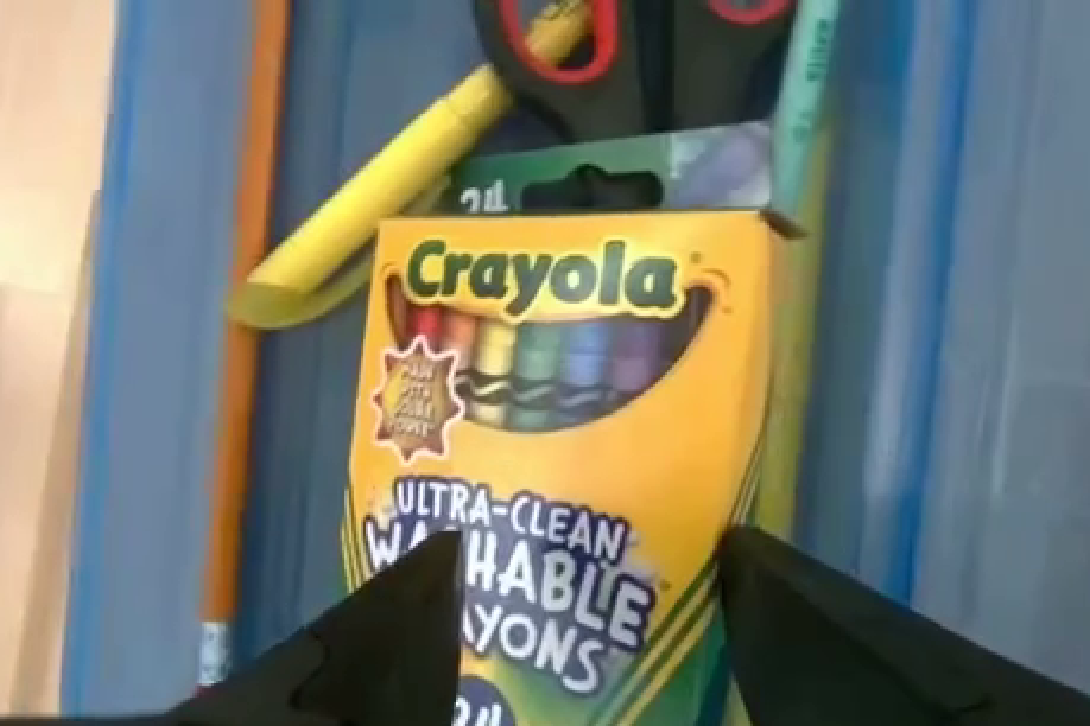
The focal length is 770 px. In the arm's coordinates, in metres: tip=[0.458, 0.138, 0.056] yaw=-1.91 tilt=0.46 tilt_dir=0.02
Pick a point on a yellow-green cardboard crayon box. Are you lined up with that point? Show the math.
Yellow-green cardboard crayon box: pixel (563, 402)
Spot straight below the gripper: (595, 559)
Gap right in the image ≈ -0.004 m
Gap up in the image ≈ 0.023 m
Image right, in the arm's axes = (cos(yaw), sin(yaw)) = (cos(-1.91), sin(-1.91)) = (-0.333, -0.943)
Image up, in the arm's axes = (-sin(yaw), cos(yaw)) = (0.943, -0.333)
Move = gap right · image right + gap up · image up = -0.004 · (-0.333, -0.943) + 0.023 · (0.943, -0.333) = (0.023, -0.004) m
Goal = tip + move = (0.458, 0.138) + (0.023, -0.004) = (0.481, 0.134) m
Distance to move = √(0.023² + (-0.004)²) = 0.023 m
Lined up (within 0.02 m)? 0.023 ≥ 0.02, so no
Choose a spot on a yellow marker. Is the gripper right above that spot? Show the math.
Yellow marker: pixel (435, 141)
Spot straight below the gripper: (595, 559)
Gap right in the image ≈ -0.028 m
Gap up in the image ≈ 0.071 m
Image right, in the arm's axes = (cos(yaw), sin(yaw)) = (cos(-1.91), sin(-1.91)) = (-0.333, -0.943)
Image up, in the arm's axes = (-sin(yaw), cos(yaw)) = (0.943, -0.333)
Move = gap right · image right + gap up · image up = -0.028 · (-0.333, -0.943) + 0.071 · (0.943, -0.333) = (0.076, 0.003) m
Goal = tip + move = (0.458, 0.138) + (0.076, 0.003) = (0.534, 0.141) m
Distance to move = √(0.076² + 0.003²) = 0.076 m
Lined up (within 0.02 m)? 0.076 ≥ 0.02, so no
